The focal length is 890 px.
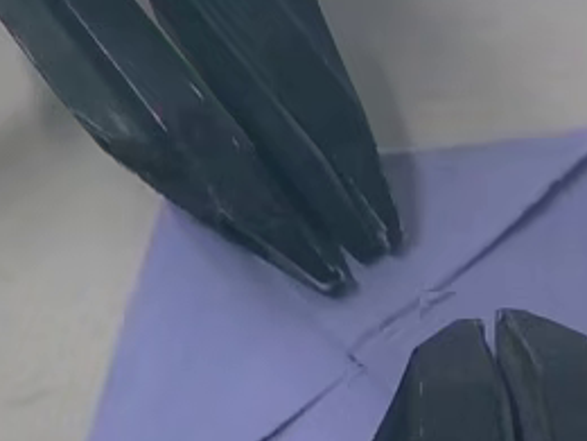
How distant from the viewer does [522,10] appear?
145mm

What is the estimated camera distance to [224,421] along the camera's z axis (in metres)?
0.114

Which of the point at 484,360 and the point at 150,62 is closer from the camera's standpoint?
the point at 484,360

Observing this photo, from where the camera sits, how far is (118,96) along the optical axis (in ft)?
0.393

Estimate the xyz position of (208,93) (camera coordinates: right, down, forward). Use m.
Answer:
(-0.011, -0.017, 0.119)

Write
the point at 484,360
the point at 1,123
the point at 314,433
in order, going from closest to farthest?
the point at 484,360
the point at 314,433
the point at 1,123

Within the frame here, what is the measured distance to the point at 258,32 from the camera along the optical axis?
120 mm

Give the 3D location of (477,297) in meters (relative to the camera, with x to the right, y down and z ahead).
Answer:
(0.023, 0.010, 0.109)

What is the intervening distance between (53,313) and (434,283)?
6.2cm

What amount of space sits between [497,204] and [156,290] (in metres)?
0.053

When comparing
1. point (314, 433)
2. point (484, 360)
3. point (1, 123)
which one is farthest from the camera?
point (1, 123)

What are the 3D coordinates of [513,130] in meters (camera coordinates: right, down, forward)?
(0.033, -0.014, 0.130)

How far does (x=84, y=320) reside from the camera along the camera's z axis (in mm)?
139

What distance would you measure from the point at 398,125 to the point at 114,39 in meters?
0.045

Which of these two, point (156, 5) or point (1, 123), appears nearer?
point (156, 5)

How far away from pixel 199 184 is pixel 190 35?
2.3cm

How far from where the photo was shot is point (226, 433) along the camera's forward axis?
11.2 cm

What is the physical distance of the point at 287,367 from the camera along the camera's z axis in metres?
0.115

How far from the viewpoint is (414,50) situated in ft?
0.487

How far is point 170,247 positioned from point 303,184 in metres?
0.031

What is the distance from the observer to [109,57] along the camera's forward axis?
121mm

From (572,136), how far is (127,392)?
2.85 inches
